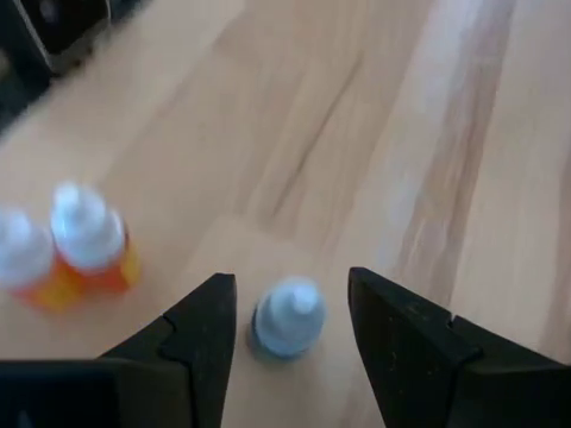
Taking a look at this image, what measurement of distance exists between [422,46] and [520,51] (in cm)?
5.9

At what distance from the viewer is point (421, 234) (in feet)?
0.516

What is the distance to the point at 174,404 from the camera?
51 mm

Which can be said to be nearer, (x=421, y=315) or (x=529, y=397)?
(x=529, y=397)

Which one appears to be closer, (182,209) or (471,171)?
(182,209)

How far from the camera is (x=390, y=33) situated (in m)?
0.214

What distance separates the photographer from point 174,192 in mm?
147

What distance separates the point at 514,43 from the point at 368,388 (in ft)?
0.691

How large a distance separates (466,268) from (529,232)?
0.037 metres

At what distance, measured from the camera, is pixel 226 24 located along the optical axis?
0.197 metres

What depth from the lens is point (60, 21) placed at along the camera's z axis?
0.482ft

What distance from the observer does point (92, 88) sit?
163 millimetres

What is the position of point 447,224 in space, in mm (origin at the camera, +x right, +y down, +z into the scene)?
(66, 4, 162)

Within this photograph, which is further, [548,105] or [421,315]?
[548,105]

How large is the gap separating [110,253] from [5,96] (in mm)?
105

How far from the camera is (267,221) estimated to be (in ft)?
0.485

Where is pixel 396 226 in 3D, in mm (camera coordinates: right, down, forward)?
(44, 5, 157)
